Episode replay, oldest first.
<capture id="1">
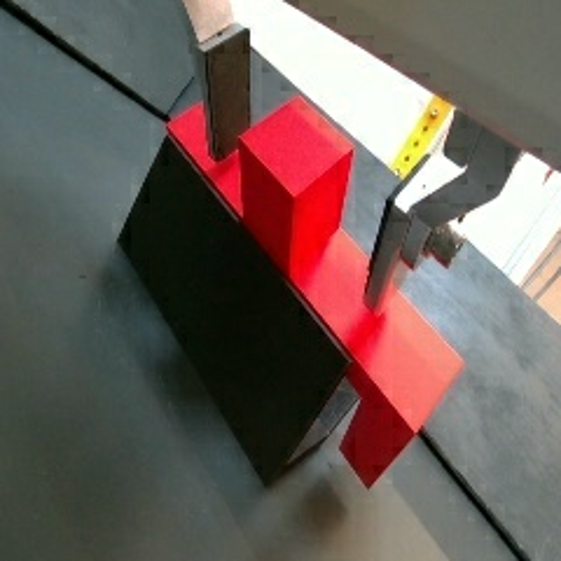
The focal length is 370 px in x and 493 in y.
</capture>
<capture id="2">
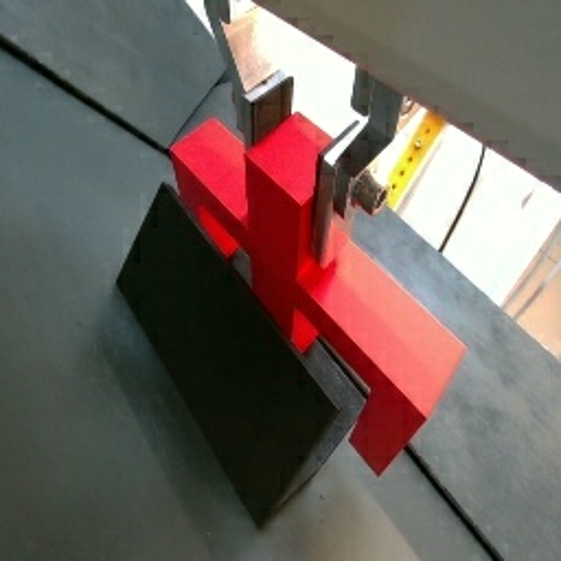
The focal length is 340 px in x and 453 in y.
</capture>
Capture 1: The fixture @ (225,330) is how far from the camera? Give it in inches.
It's about 6.0 in away.

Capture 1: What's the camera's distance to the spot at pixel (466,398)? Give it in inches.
About 13.5 in.

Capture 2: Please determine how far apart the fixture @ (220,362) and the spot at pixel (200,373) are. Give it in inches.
Close to 0.4 in.

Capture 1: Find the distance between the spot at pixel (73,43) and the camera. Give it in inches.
Roughly 14.8 in from the viewpoint.

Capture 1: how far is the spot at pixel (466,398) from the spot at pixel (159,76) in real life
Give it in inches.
I'd say 18.3 in.

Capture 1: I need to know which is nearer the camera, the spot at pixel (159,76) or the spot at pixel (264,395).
The spot at pixel (264,395) is nearer the lens.

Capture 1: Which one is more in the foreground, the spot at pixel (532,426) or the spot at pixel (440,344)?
Going with the spot at pixel (440,344).

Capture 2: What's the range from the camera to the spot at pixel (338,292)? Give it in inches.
The spot at pixel (338,292) sits about 5.6 in away.

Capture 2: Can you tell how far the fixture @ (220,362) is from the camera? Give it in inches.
Looks like 5.8 in.

